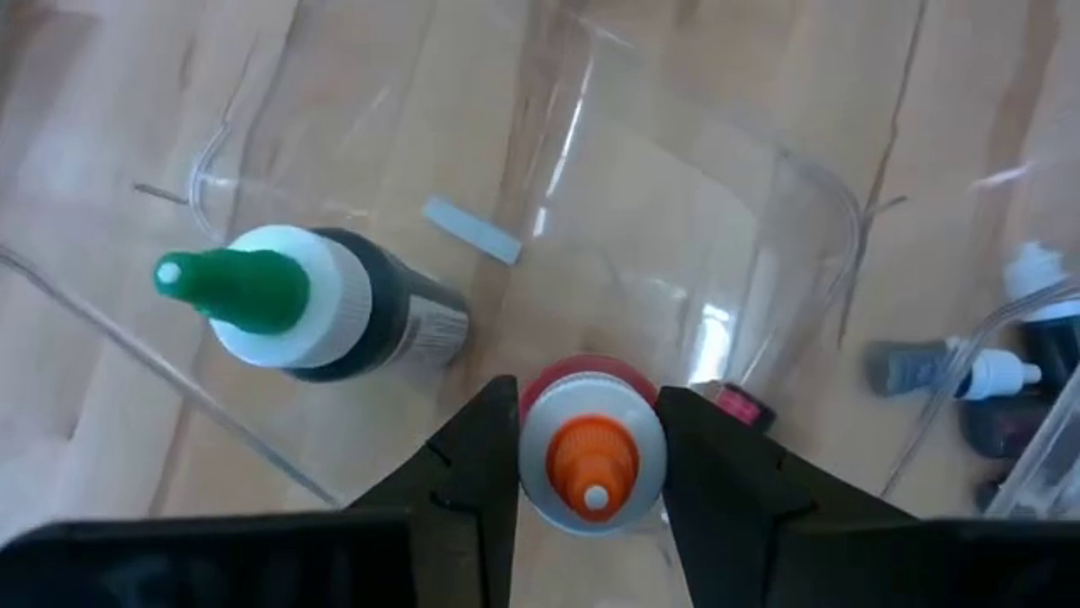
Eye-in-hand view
Input: If I tell you to grab whichever is farther right in the image, which do you take, the orange cap at 594,450 or the green cap at 245,287?
Output: the orange cap
Input: In a coordinate system for this image where y increases upward, would the green cap at 245,287 get a lower y value than the orange cap at 594,450?
Output: no
Input: If the green cap at 245,287 slides left in the image, does the sideways gap between it and the orange cap at 594,450 get smaller?
Output: no
